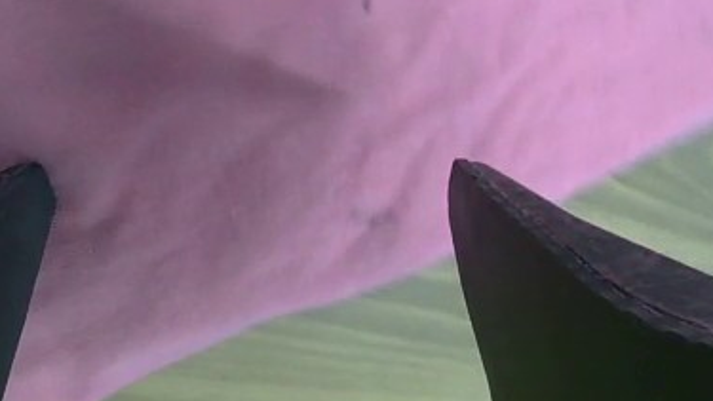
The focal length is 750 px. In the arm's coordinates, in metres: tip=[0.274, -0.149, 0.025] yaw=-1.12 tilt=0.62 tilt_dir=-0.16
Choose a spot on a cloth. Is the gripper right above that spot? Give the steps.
Cloth: pixel (291, 8)
Going straight down, the gripper lands at: (219, 142)
Gap right in the image ~ 0.016 m
Gap up in the image ~ 0.029 m
Image right, in the arm's axes = (cos(yaw), sin(yaw)) = (cos(-1.12), sin(-1.12)) = (0.436, -0.900)
Image up, in the arm's axes = (-sin(yaw), cos(yaw)) = (0.900, 0.436)
Move = gap right * image right + gap up * image up = 0.016 * (0.436, -0.900) + 0.029 * (0.900, 0.436) = (0.033, -0.002) m
New position = tip + move = (0.274, -0.149) + (0.033, -0.002) = (0.307, -0.151) m
Distance to move = sqrt(0.033**2 + (-0.002)**2) = 0.033 m
Lined up (within 0.02 m)? 0.033 >= 0.02, so no
